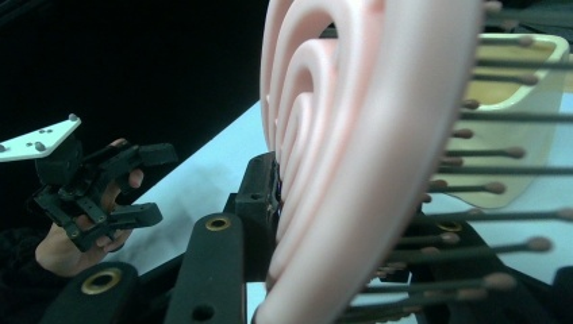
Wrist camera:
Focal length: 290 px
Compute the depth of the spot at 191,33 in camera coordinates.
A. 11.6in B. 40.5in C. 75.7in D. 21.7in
B.
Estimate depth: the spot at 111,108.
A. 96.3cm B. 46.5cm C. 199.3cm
A.
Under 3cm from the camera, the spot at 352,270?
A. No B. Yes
A.
